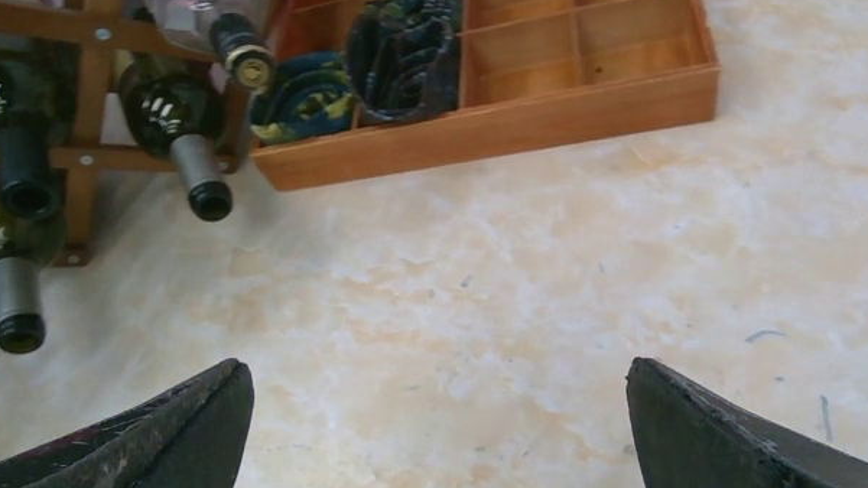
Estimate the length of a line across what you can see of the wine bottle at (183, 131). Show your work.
Physical size ≈ 6.3 cm
Endpoints: (137, 141), (224, 124)
Size in the image = √((224 − 137)² + (141 − 124)²) = 89 px
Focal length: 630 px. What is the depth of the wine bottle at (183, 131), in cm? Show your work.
Distance = focal length × physical size / size in the image = 630 × 6.3 / 89 = 44.6 cm
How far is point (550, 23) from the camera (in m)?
0.47
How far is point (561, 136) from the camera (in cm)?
45.8
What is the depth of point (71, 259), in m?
0.53
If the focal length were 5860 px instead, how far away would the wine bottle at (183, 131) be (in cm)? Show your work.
Distance = focal length × physical size / size in the image = 5860 × 6.3 / 89 = 414.8 cm
